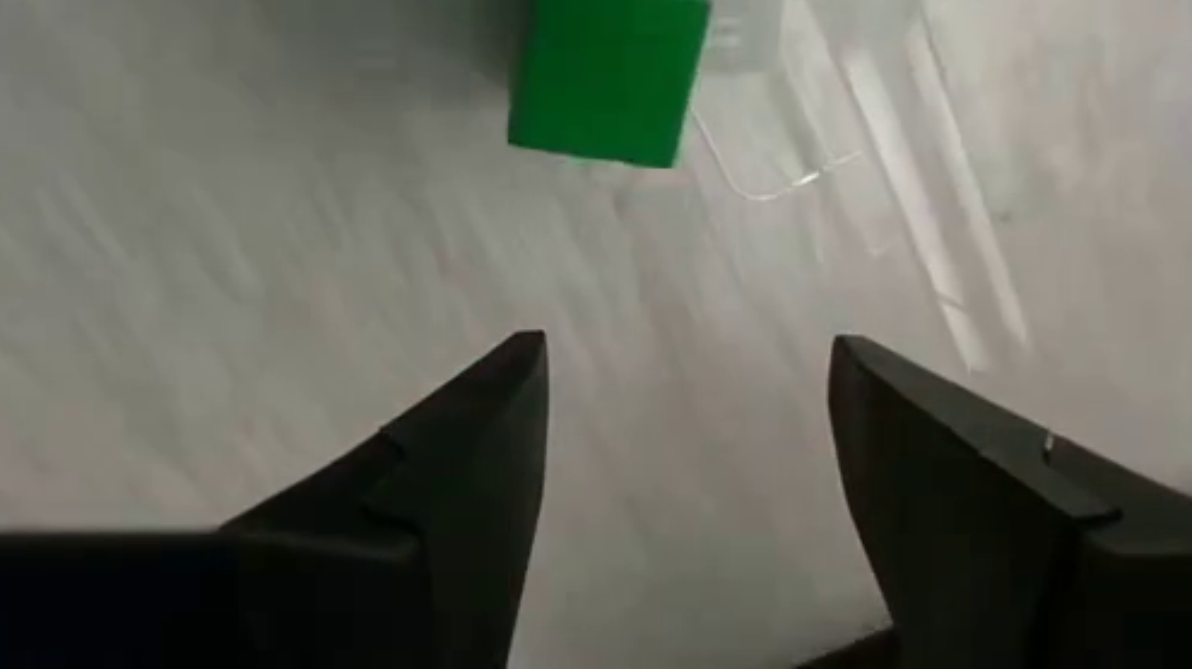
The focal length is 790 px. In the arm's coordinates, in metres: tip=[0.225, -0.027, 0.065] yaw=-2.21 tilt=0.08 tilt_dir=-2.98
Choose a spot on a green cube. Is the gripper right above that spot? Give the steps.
Green cube: at (605, 56)
Going straight down, the gripper lands at: (648, 184)
Gap right in the picture ≈ -0.011 m
Gap up in the picture ≈ 0.035 m
Picture right, in the arm's axes = (cos(yaw), sin(yaw)) = (cos(-2.21), sin(-2.21)) = (-0.597, -0.803)
Picture up, in the arm's axes = (-sin(yaw), cos(yaw)) = (0.803, -0.597)
Move = gap right × picture right + gap up × picture up = -0.011 × (-0.597, -0.803) + 0.035 × (0.803, -0.597) = (0.035, -0.012) m
Goal = tip + move = (0.225, -0.027) + (0.035, -0.012) = (0.260, -0.039) m
Length of the move = √(0.035² + (-0.012)²) = 0.037 m
Lined up (within 0.02 m)? 0.037 ≥ 0.02, so no
